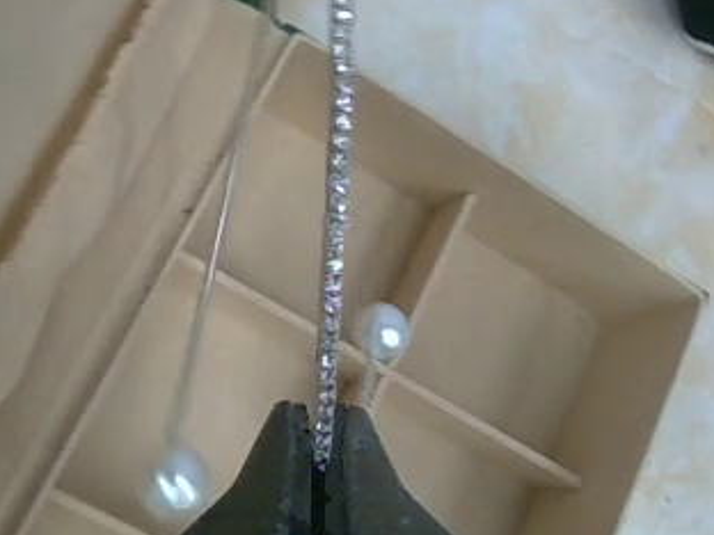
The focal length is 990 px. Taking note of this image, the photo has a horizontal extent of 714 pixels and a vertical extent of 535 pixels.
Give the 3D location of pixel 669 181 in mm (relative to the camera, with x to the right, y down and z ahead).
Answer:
(129, -35, 416)

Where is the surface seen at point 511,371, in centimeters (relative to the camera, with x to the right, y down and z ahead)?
(5.7, 3.9, 37.2)

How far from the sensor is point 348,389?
0.341 metres

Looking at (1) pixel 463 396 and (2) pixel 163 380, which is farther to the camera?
(1) pixel 463 396

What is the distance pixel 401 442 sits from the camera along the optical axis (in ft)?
1.154

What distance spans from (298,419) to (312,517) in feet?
0.118

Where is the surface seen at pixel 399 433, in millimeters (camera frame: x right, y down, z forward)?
(15, 59, 352)

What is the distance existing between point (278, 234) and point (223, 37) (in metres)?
0.081

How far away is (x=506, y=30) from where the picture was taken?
401 millimetres

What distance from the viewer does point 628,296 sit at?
35.7cm

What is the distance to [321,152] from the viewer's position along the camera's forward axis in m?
0.362

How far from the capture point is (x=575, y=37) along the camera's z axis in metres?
0.413

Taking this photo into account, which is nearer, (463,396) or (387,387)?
(387,387)

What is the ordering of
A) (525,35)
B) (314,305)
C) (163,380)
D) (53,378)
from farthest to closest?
(525,35)
(314,305)
(163,380)
(53,378)

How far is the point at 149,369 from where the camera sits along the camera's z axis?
1.068 feet

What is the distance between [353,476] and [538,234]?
24.9 centimetres

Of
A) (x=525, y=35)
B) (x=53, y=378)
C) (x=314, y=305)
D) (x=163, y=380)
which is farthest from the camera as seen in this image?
(x=525, y=35)

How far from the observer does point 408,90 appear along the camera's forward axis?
1.251ft

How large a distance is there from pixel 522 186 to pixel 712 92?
157 mm

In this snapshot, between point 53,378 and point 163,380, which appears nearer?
point 53,378

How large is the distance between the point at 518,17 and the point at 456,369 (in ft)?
0.481

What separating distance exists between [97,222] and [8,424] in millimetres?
57

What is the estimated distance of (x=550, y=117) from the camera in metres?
0.401
